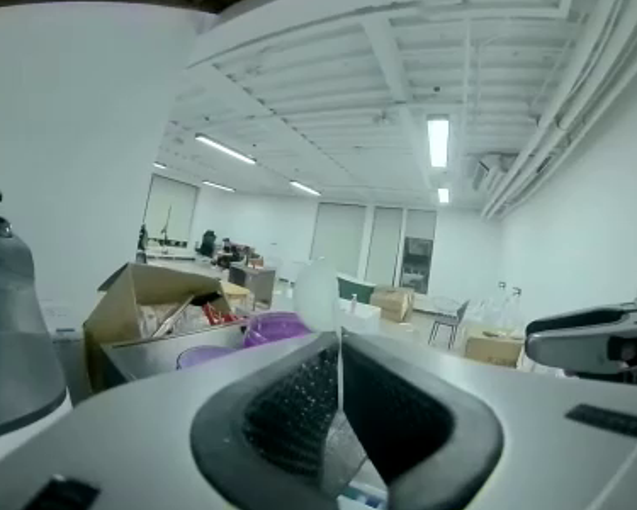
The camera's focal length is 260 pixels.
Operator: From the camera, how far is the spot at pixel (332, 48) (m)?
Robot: 1.563 metres.
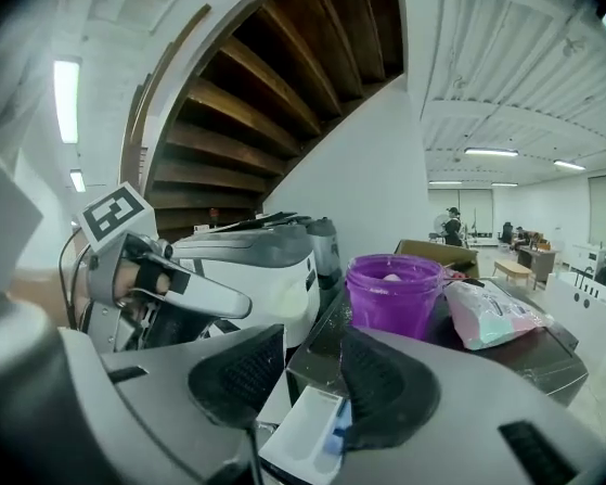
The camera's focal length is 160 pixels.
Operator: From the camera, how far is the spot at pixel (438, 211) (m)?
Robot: 4.200 metres.
